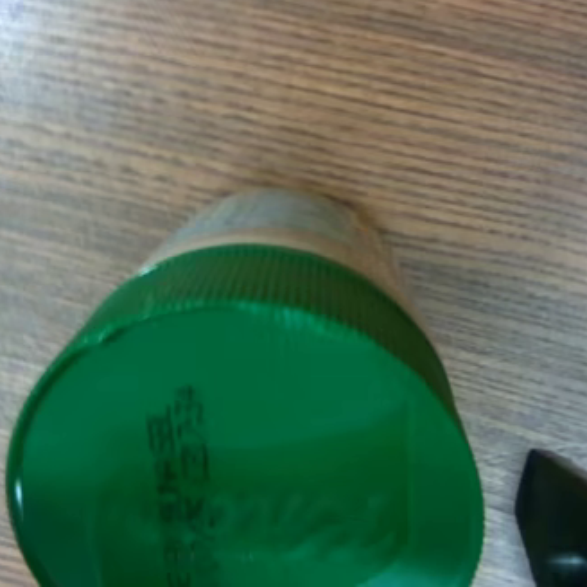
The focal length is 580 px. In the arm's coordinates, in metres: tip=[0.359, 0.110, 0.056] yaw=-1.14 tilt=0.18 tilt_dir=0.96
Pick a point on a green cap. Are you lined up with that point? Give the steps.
Green cap: at (243, 455)
Spot straight below the gripper: (246, 476)
Gap right in the picture ≈ 0.001 m
Gap up in the picture ≈ 0.016 m
Picture right, in the arm's axes = (cos(yaw), sin(yaw)) = (cos(-1.14), sin(-1.14)) = (0.418, -0.909)
Picture up, in the arm's axes = (-sin(yaw), cos(yaw)) = (0.909, 0.418)
Move = gap right × picture right + gap up × picture up = 0.001 × (0.418, -0.909) + 0.016 × (0.909, 0.418) = (0.015, 0.006) m
New position = tip + move = (0.359, 0.110) + (0.015, 0.006) = (0.374, 0.116) m
Distance to move = √(0.015² + 0.006²) = 0.016 m
Lined up (within 0.02 m)? 0.016 < 0.02, so yes
